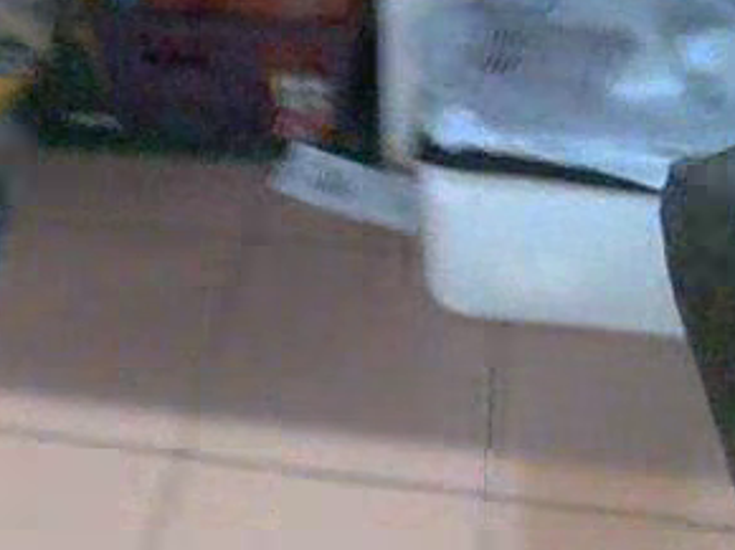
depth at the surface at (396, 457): 91 centimeters
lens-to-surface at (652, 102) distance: 83 centimeters
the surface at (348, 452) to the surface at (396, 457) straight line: 4 centimeters
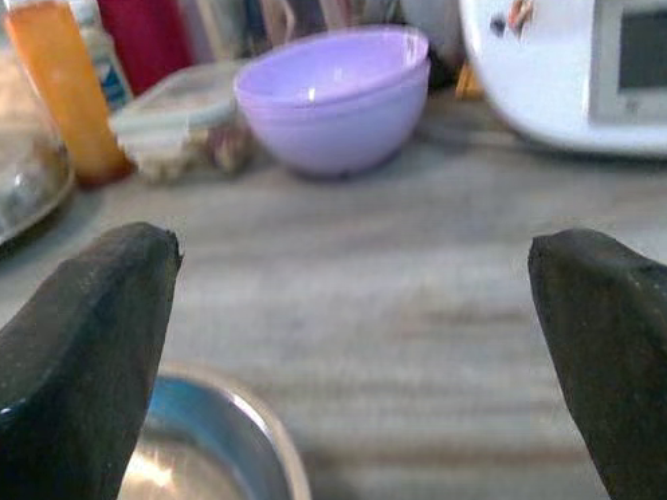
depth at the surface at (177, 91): 39 centimeters
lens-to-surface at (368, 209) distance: 31 centimeters
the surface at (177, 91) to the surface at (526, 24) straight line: 24 centimeters
